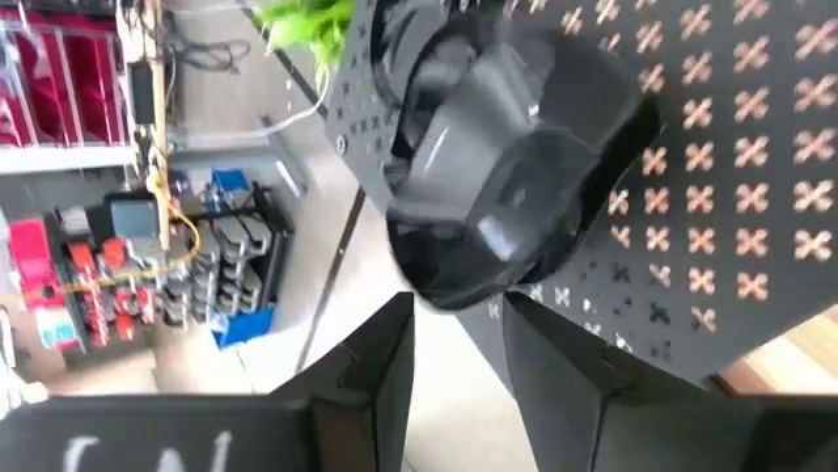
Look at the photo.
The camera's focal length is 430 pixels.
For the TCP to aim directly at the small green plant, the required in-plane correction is 85 mm to the left and 93 mm up.
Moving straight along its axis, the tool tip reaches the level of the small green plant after 192 mm.
